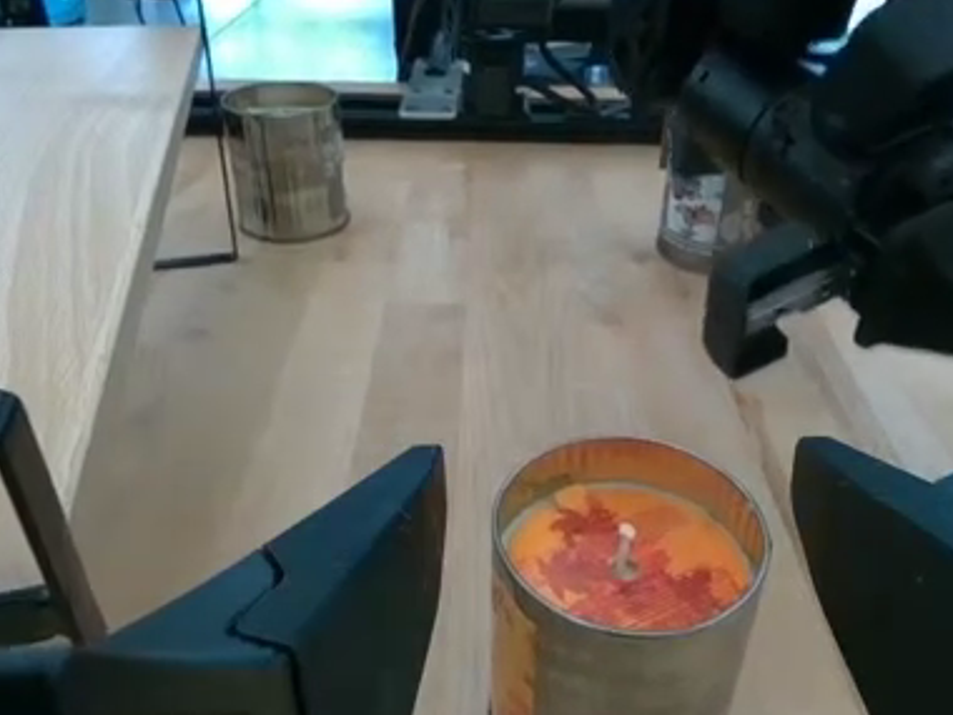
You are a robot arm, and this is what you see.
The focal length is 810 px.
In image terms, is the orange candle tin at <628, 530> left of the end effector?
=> No
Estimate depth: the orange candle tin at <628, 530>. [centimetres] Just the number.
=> 23.9
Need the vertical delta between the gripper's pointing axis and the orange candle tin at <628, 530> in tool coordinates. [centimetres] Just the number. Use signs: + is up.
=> -8.3
